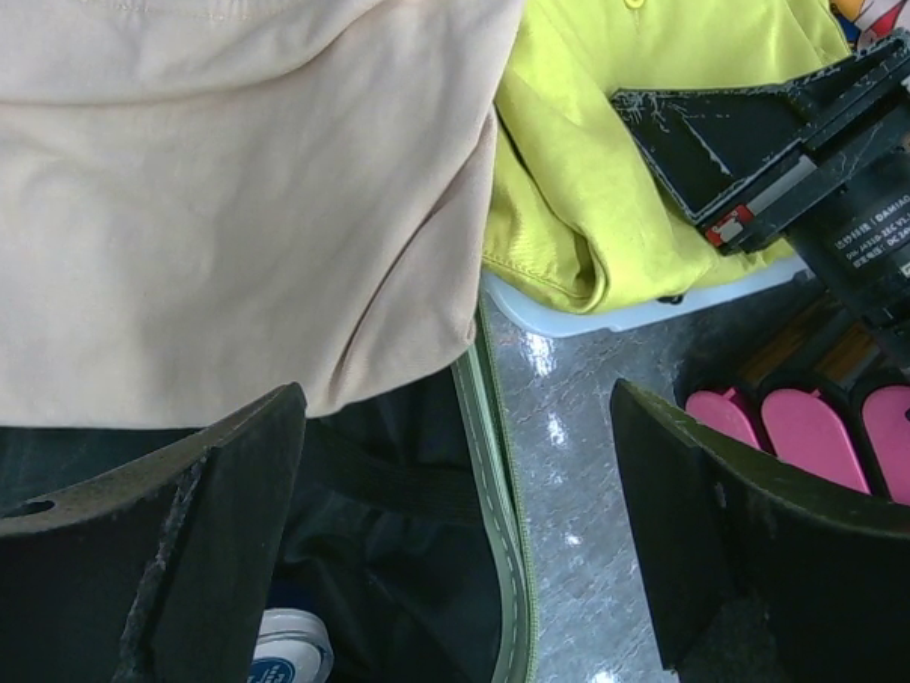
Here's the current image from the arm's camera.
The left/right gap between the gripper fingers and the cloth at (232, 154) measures 0.09 m to the left.
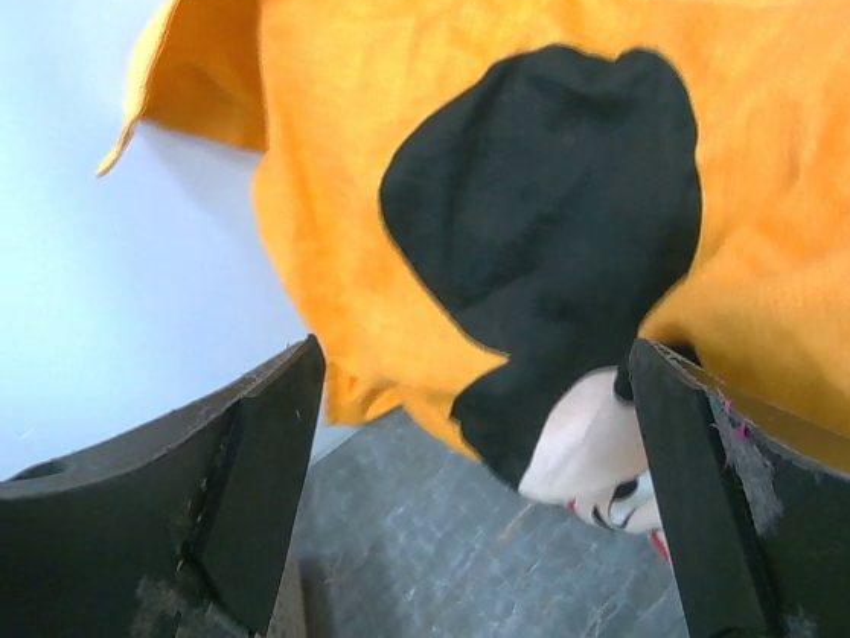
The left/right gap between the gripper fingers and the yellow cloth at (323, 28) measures 0.07 m to the left.
